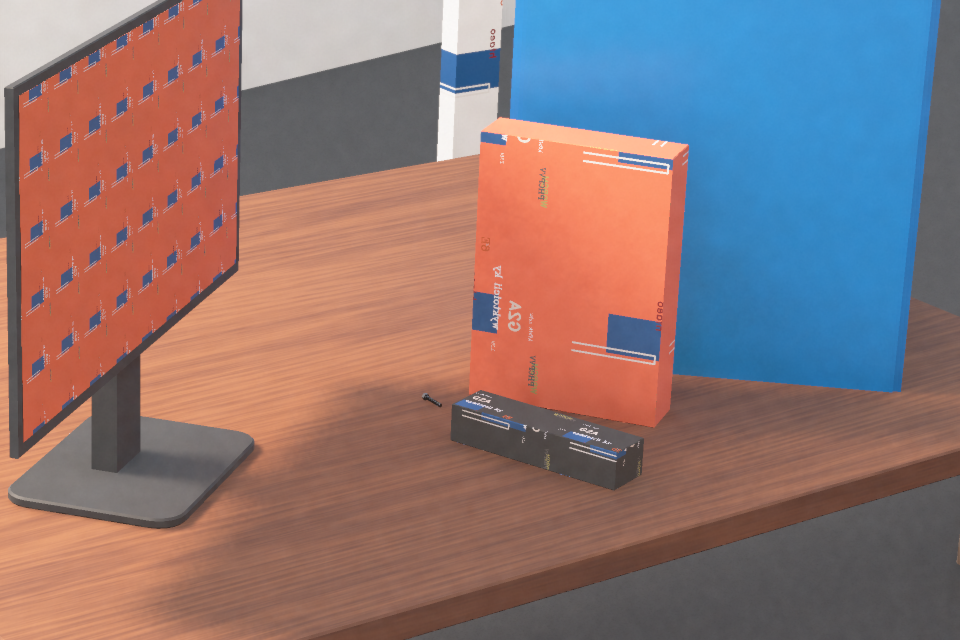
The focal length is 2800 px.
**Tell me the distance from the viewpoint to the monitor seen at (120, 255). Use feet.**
I'd say 8.1 feet.

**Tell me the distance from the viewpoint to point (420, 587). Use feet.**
I'd say 7.8 feet.

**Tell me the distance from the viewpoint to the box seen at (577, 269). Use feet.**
I'd say 8.9 feet.

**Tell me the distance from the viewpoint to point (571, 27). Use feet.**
I'd say 9.1 feet.

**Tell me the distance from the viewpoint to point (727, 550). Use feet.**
I'd say 13.3 feet.

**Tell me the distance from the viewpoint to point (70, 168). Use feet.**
I'd say 7.7 feet.

